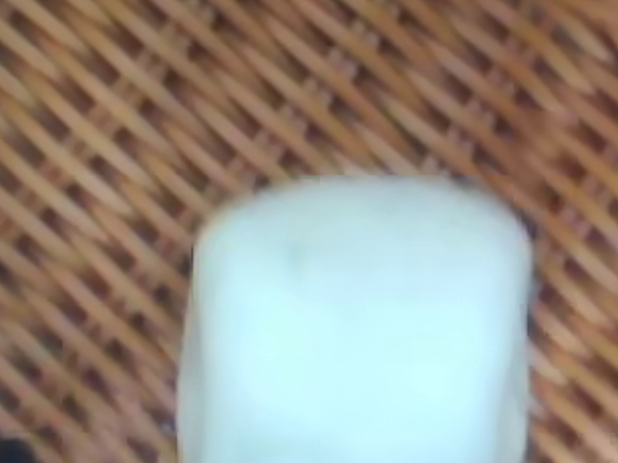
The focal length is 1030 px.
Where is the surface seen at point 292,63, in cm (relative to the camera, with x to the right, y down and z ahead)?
(-0.2, -2.3, 14.1)

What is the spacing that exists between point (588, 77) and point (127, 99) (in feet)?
0.205

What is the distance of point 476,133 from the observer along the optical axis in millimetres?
140

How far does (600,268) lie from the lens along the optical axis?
13.9 centimetres

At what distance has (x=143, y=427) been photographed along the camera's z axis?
0.142 metres

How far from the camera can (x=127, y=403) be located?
0.142 metres

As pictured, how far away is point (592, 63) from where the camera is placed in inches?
5.48

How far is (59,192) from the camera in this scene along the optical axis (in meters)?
0.142

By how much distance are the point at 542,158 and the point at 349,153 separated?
26 millimetres

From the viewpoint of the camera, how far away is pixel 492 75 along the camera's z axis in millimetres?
140

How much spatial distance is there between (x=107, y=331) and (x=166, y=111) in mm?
31

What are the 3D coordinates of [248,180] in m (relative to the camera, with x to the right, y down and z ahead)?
(-0.008, -0.007, 0.141)

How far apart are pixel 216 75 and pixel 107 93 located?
0.049 ft

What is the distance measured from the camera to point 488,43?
0.458 ft

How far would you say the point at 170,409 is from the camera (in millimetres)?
142

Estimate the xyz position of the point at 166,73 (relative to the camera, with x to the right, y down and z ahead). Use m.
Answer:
(-0.019, -0.022, 0.142)

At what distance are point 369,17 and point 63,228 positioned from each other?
51 millimetres
